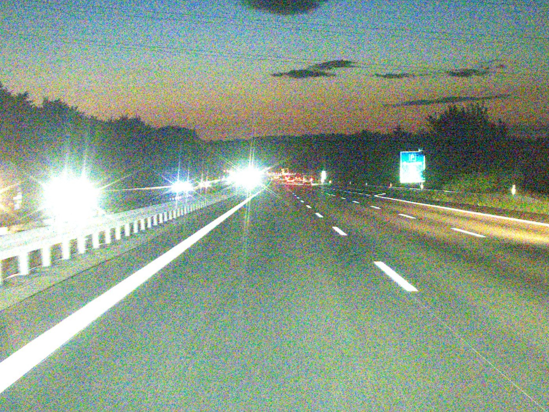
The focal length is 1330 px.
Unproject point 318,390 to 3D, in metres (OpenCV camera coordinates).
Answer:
(0.31, 1.31, 9.50)

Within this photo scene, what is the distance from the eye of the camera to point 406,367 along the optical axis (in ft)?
35.3

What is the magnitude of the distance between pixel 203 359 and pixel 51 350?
1456 mm

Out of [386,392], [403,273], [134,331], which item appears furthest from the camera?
[403,273]

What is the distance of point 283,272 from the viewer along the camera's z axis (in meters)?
21.3

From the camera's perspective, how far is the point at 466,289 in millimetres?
18565

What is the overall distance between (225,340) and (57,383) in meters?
2.68

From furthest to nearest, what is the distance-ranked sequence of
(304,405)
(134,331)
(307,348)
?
(134,331), (307,348), (304,405)

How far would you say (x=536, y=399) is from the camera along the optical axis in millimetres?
9250

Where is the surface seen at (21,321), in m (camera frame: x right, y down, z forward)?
(-2.66, 1.20, 14.00)

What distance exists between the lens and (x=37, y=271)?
20145 millimetres

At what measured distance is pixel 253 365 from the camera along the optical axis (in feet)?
35.7

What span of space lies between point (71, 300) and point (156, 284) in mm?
2565

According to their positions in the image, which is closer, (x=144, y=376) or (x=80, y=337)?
(x=144, y=376)

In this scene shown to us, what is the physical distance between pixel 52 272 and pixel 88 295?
182 inches

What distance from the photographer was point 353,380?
33.3 ft

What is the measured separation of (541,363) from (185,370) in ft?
9.95

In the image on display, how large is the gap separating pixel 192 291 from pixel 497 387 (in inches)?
342

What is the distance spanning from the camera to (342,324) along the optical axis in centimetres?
1395

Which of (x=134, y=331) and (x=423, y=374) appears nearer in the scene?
(x=423, y=374)

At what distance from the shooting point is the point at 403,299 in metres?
17.0

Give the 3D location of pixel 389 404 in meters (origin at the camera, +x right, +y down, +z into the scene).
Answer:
(0.78, 1.34, 9.06)

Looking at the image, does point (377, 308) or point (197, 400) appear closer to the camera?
point (197, 400)
